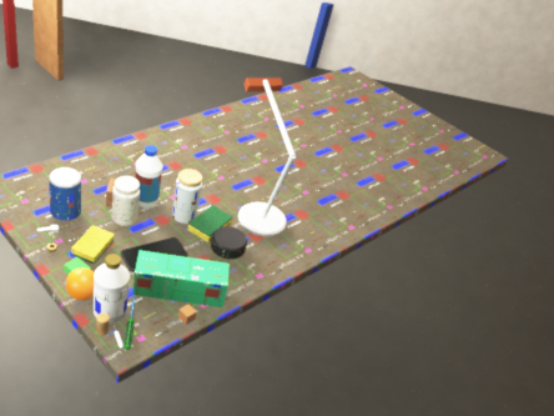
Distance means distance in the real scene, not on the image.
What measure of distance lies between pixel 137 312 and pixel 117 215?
11.01 inches

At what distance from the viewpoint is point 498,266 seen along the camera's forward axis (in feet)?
8.836

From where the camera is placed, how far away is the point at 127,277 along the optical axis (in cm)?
119.1

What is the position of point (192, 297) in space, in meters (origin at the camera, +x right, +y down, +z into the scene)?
(-0.182, 0.194, 1.309)

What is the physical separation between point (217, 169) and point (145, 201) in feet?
0.906

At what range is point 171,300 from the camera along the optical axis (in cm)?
131.2

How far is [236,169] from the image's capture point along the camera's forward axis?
1.741 meters

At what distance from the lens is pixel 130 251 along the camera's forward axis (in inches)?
54.61

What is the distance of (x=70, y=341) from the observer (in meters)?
1.907

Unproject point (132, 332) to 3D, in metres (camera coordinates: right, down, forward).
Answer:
(-0.291, 0.252, 1.212)

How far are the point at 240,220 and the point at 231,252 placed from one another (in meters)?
0.140

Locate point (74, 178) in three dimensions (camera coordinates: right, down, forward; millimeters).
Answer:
(-471, -70, 1387)

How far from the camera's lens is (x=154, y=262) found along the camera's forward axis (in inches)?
50.77

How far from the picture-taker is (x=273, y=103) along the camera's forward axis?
4.810 ft

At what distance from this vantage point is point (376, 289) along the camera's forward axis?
242.2cm

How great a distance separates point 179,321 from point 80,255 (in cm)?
27.8
